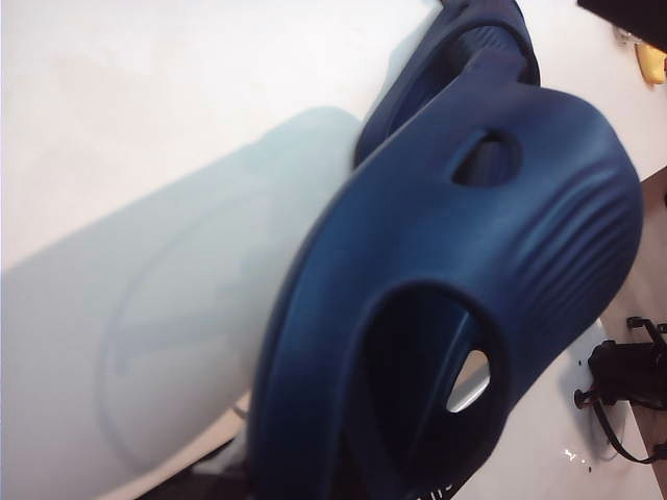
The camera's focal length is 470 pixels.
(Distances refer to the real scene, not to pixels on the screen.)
<question>Measure how far the spot at (177, 159) and the spot at (650, 436) are from each other.</question>
<answer>613 mm</answer>
<question>Looking at this photo, what's the depth of the spot at (74, 282)?</question>
<answer>223 mm</answer>
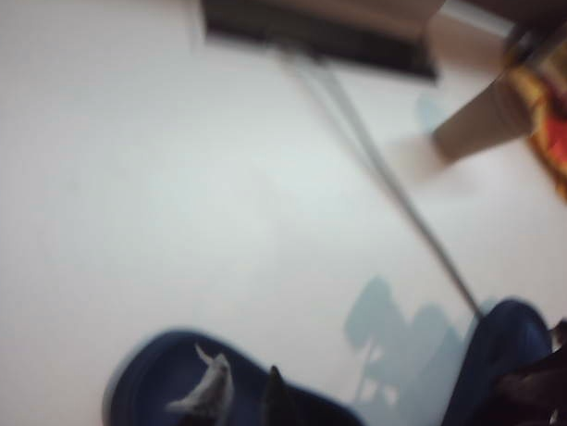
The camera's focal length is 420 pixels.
<question>Measure how far the spot at (247, 236) and the spot at (122, 235) are from each other.</question>
<answer>94 mm</answer>
<question>Looking at this photo, what's the depth of the spot at (122, 235)?</question>
<answer>279 mm</answer>
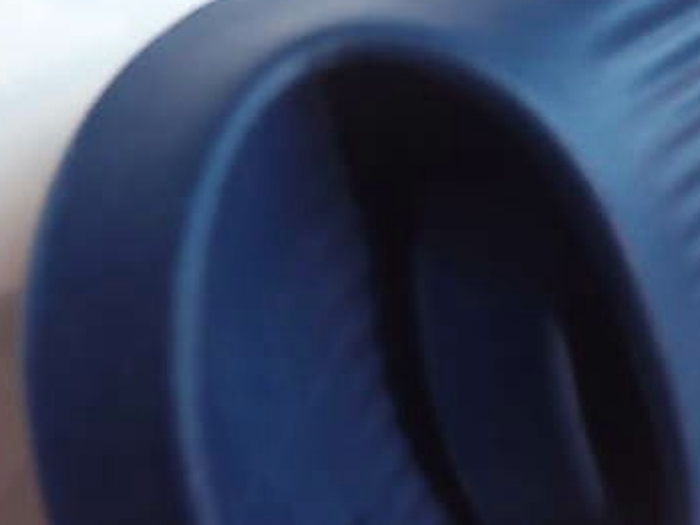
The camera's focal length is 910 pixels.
<question>Measure how far the spot at (27, 47) and the spot at (13, 97) are from each other.</question>
<answer>8 mm</answer>
<question>Looking at this photo, what's the depth of the spot at (27, 47)?</question>
<answer>141 mm</answer>
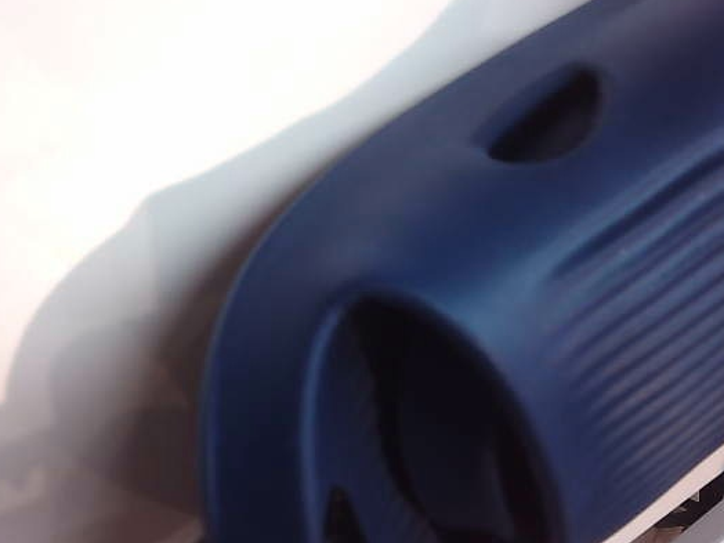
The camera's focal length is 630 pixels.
<question>Measure how far the spot at (93, 89) and the spot at (154, 46) are from each other.</question>
<answer>13 mm</answer>
<question>Looking at this photo, what's the depth of the spot at (144, 434)?</question>
<answer>126 mm</answer>
